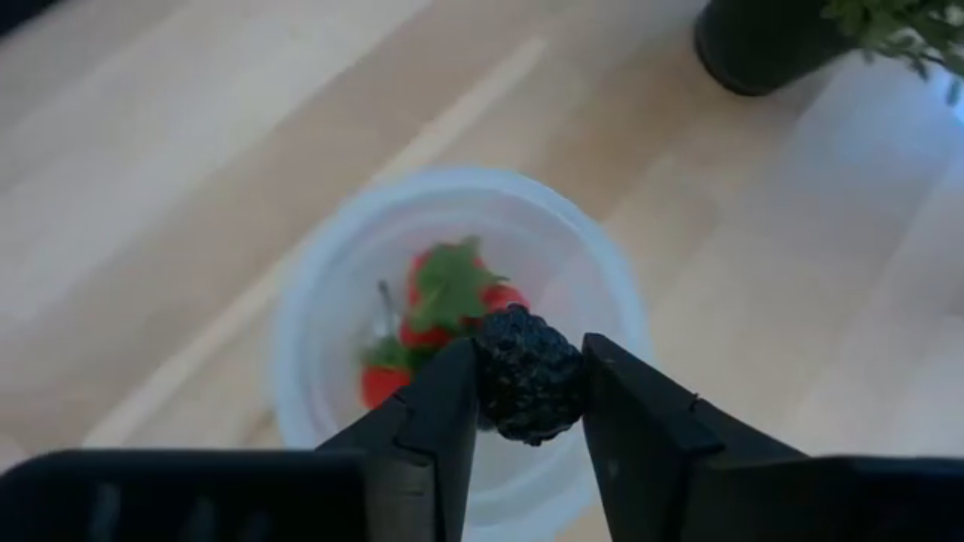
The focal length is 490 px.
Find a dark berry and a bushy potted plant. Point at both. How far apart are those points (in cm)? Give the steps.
Dark berry: at (533, 386), depth ≈ 9.4 cm
Bushy potted plant: at (768, 39), depth ≈ 23.1 cm
Difference across the image ≈ 18.5 cm
Depth difference = 23.1 - 9.4 = 13.7 cm
Total distance = sqrt(difference across the image^2 + depth difference^2) = sqrt(18.5^2 + 13.7^2) = 23.0 cm
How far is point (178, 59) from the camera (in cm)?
21.7
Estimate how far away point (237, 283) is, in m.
0.20
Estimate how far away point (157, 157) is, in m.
0.21
